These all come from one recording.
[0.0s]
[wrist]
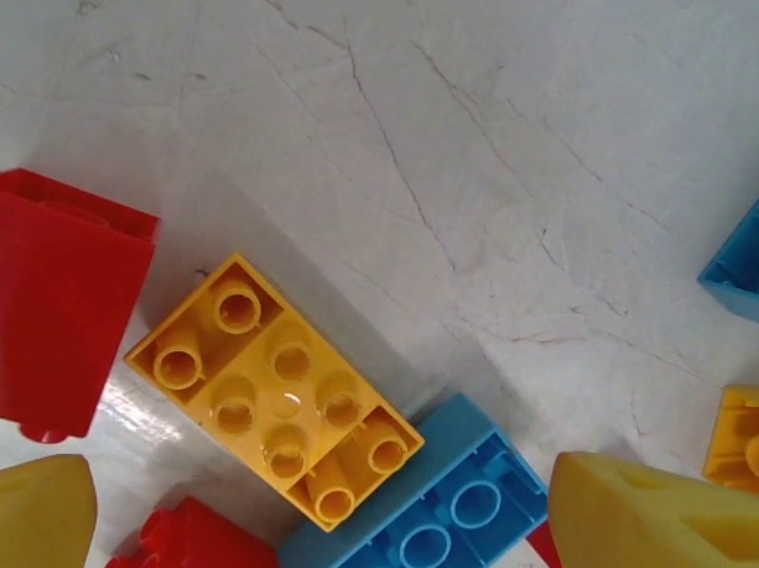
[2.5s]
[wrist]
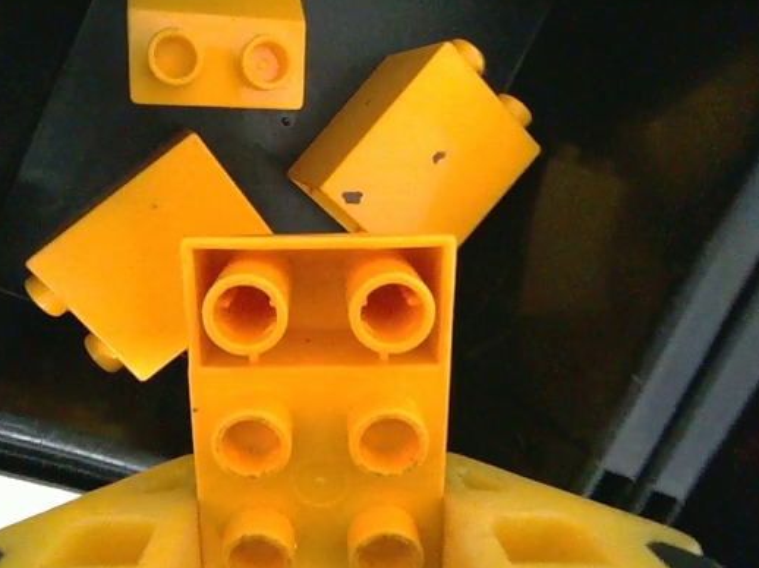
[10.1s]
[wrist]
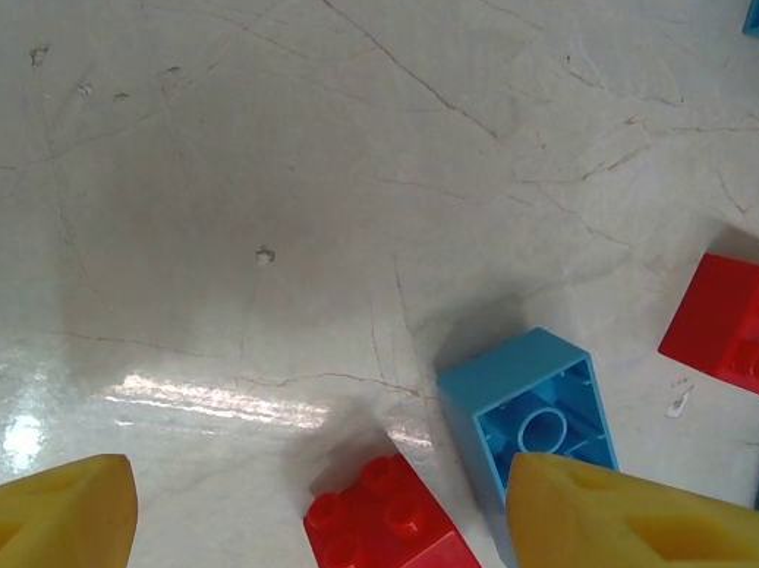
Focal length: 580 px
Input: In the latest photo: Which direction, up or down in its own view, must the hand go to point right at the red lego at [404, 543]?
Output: down
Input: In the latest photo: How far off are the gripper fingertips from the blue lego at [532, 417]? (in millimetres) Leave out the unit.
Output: 64
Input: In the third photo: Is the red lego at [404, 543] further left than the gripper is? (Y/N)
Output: N.
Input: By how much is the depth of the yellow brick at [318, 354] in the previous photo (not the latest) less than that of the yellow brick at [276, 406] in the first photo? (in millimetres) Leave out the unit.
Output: 54
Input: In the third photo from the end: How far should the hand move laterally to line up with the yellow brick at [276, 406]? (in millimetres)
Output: left 9
